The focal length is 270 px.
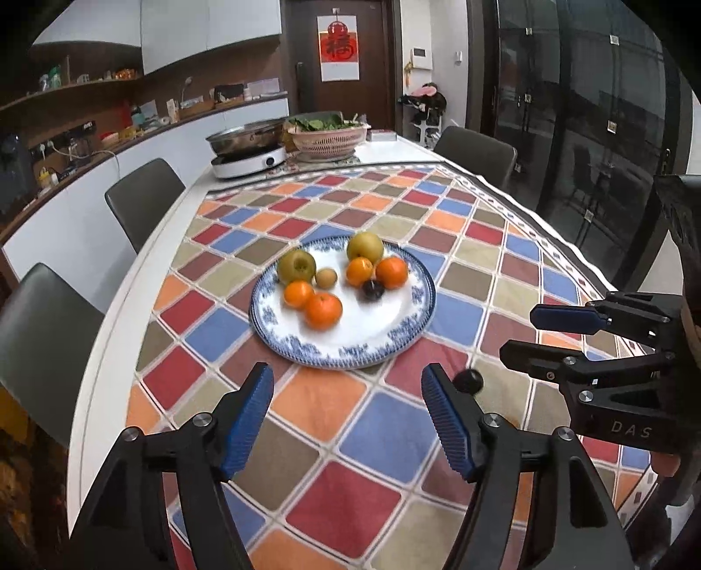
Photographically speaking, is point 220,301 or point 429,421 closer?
point 429,421

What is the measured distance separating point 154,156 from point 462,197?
1675 mm

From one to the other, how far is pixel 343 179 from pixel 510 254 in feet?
1.413

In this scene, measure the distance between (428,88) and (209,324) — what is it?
237.3 cm

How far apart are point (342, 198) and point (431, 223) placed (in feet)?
0.643

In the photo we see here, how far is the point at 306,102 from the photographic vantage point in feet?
6.054

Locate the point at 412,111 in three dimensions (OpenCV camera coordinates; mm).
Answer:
(546, -1566, 1827)

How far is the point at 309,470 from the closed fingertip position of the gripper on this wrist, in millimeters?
122

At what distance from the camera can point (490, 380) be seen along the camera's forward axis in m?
0.232

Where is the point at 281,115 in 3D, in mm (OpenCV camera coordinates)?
(-460, -1284, 1539)

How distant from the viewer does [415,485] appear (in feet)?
0.560

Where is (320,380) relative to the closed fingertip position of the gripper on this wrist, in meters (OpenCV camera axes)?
(-0.025, 0.044, 0.117)

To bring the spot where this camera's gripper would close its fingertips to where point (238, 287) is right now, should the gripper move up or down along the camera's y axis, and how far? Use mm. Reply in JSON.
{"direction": "up", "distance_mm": 49}

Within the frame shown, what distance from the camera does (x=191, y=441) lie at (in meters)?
0.063

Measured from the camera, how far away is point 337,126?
2.585 feet

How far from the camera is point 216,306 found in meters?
0.327

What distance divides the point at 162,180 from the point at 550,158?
1.850 m

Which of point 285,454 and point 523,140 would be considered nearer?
point 285,454

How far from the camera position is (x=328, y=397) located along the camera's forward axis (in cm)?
23.4

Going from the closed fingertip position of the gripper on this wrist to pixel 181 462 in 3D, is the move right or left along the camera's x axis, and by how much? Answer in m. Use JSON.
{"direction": "left", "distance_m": 0.046}

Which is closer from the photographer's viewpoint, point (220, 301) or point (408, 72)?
point (220, 301)

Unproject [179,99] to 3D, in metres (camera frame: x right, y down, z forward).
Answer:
(-1.305, -1.547, 1.358)

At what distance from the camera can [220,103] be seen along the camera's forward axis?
4.686ft

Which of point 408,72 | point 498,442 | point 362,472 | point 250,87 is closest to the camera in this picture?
point 498,442

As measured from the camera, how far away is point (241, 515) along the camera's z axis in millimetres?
152

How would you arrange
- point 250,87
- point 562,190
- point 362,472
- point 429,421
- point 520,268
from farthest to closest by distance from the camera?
point 250,87 > point 562,190 > point 520,268 > point 429,421 > point 362,472

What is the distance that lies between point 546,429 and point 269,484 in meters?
0.256
